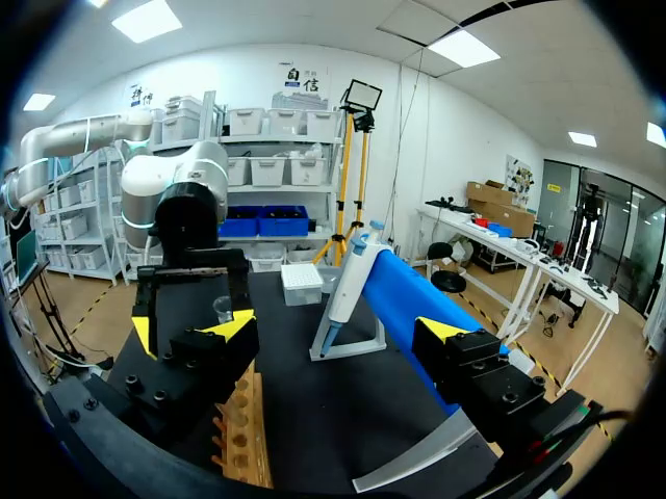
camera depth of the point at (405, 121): 2.31 m
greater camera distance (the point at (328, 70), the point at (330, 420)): the point at (328, 70)
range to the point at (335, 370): 0.38 m
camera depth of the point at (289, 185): 1.71 m
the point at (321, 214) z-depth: 2.42 m
